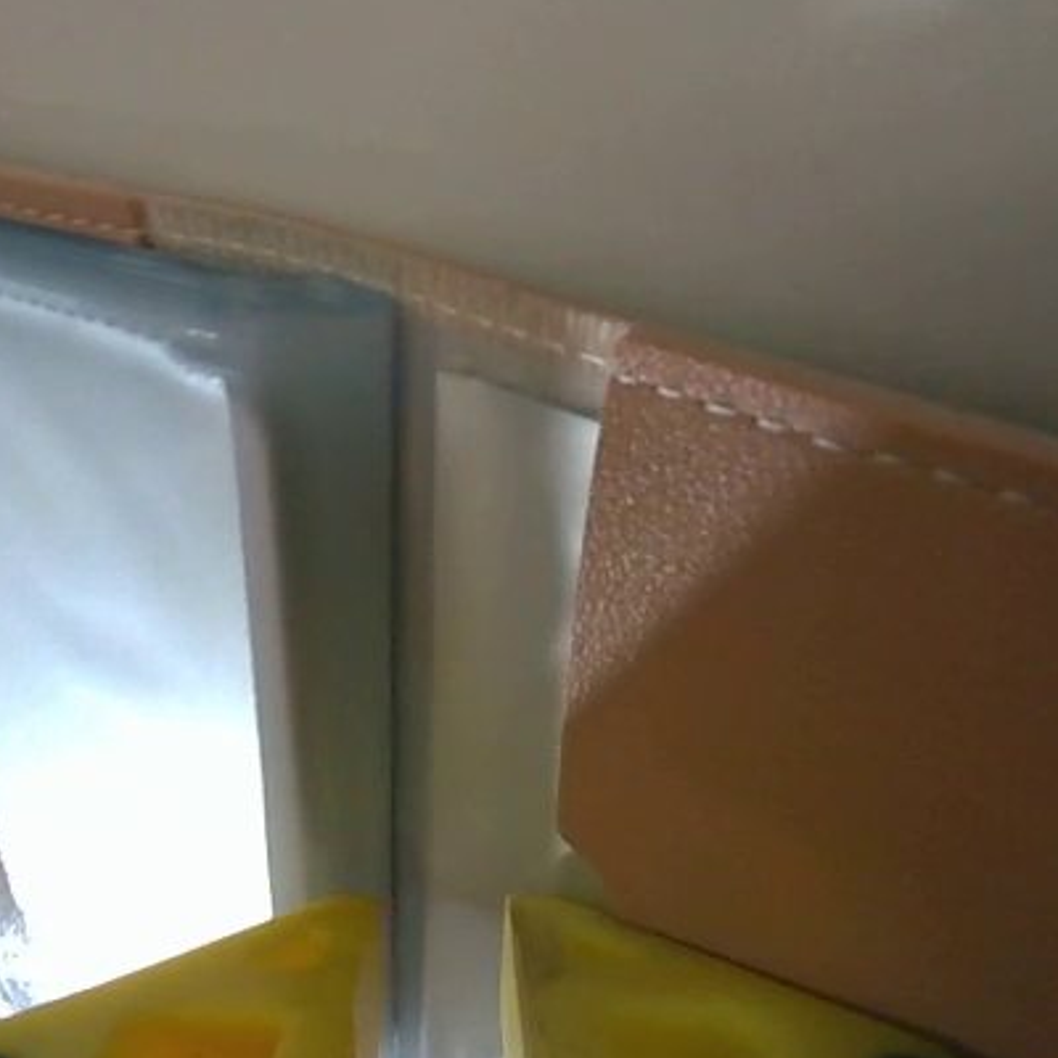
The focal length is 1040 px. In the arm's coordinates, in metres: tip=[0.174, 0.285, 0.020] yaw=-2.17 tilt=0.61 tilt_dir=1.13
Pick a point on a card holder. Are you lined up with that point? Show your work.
Card holder: at (911, 736)
Where the gripper would land if it went straight down: (469, 917)
Offset right in the picture ≈ 0.030 m
Offset up in the picture ≈ 0.039 m
Picture right, in the arm's axes = (cos(yaw), sin(yaw)) = (cos(-2.17), sin(-2.17)) = (-0.564, -0.826)
Picture up, in the arm's axes = (-sin(yaw), cos(yaw)) = (0.826, -0.564)
Move = offset right × picture right + offset up × picture up = 0.030 × (-0.564, -0.826) + 0.039 × (0.826, -0.564) = (0.015, -0.047) m
New position = tip + move = (0.174, 0.285) + (0.015, -0.047) = (0.189, 0.238) m
Length of the move = √(0.015² + (-0.047)²) = 0.049 m
Lined up (within 0.02 m)? 0.049 ≥ 0.02, so no
